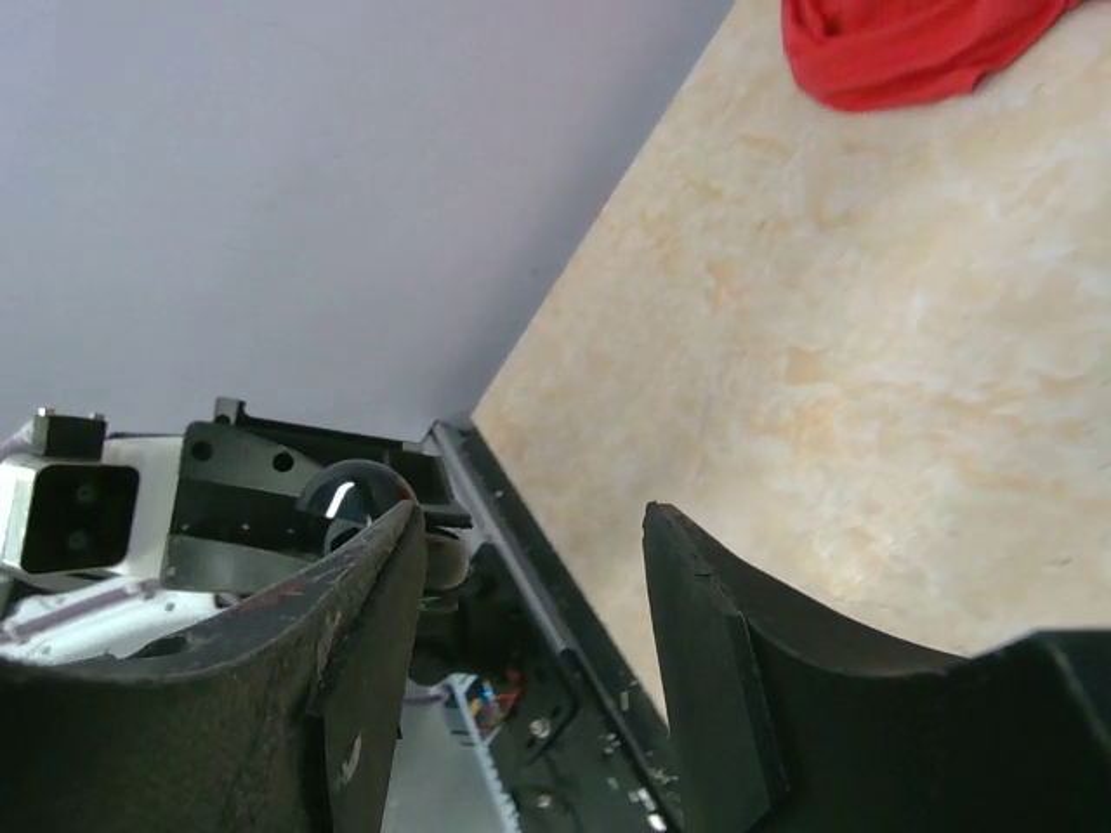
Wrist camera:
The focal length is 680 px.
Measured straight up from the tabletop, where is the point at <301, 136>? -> 274mm
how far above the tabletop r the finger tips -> 298mm
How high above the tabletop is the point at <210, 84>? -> 354mm
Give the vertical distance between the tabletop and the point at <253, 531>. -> 303mm
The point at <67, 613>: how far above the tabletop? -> 323mm
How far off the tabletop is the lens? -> 392mm
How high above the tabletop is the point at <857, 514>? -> 0mm
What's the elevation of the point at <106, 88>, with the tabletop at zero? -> 415mm
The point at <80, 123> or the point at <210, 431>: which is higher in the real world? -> the point at <80, 123>
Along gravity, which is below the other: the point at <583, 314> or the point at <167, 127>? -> the point at <583, 314>
